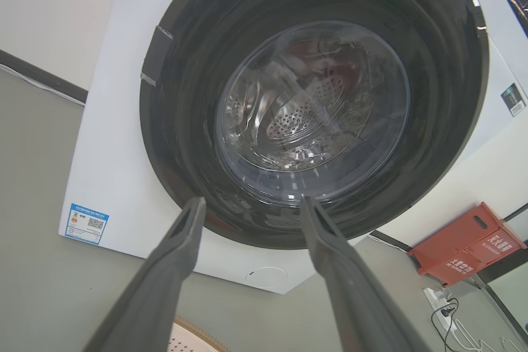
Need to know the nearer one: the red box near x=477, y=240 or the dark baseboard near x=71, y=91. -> Looks like the dark baseboard.
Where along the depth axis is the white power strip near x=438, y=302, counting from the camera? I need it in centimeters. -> The depth is 96.6 cm.
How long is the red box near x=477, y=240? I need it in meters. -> Around 0.433 m long.
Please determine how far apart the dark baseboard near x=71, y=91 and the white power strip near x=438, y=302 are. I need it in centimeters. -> The distance is about 159.4 cm.
